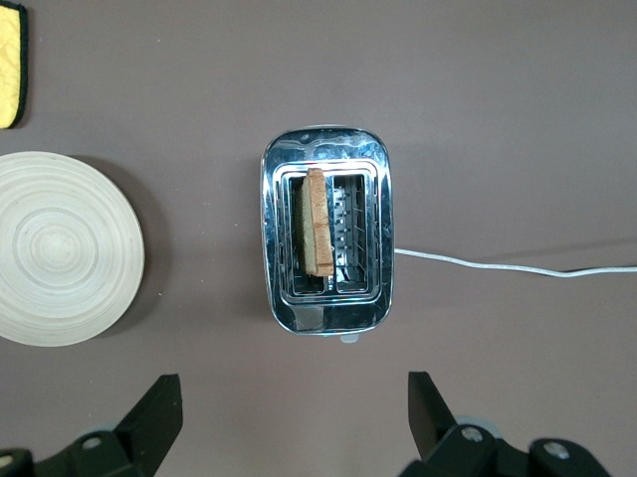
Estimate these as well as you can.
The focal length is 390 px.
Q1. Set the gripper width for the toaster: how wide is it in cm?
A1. 15.5

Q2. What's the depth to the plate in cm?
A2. 61.3

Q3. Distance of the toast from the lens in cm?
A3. 40.3

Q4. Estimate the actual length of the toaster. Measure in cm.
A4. 24.7

